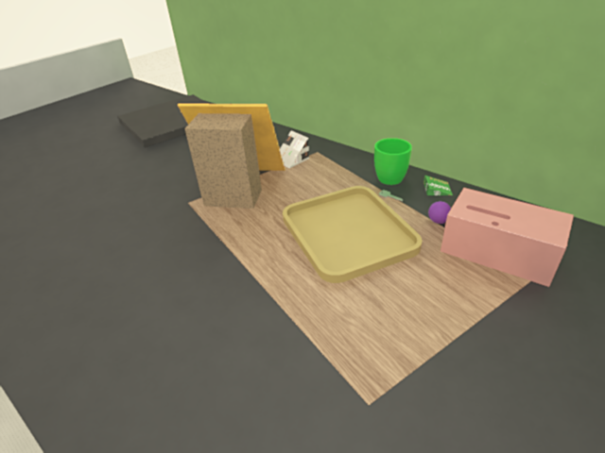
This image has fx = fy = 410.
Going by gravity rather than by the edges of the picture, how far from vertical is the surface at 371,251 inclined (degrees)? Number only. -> 90
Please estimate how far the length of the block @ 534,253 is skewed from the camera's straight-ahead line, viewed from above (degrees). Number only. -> 55
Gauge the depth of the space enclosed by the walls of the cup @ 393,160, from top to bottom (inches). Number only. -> 2.9
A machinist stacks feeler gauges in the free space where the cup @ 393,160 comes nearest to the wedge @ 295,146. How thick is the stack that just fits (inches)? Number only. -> 6.5
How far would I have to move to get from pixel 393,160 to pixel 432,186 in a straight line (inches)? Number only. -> 3.7
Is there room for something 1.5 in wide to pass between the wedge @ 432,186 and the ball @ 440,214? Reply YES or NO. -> YES
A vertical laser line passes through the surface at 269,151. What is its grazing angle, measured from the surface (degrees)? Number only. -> 26
